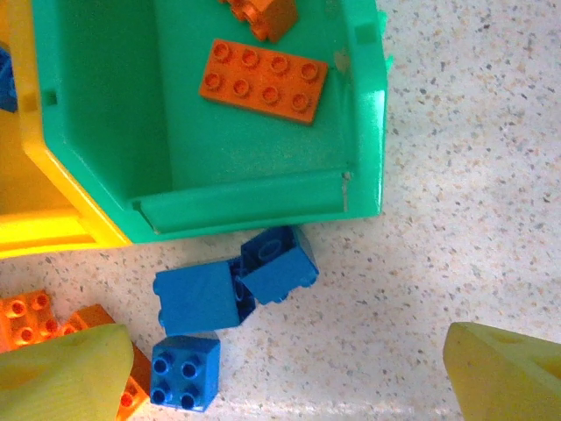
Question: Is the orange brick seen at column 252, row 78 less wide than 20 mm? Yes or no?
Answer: No.

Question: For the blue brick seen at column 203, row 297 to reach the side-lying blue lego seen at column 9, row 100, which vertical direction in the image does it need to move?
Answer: up

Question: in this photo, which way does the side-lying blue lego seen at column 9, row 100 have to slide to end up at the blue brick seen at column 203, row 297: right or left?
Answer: right

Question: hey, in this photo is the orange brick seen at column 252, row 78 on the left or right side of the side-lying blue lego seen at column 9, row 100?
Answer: right

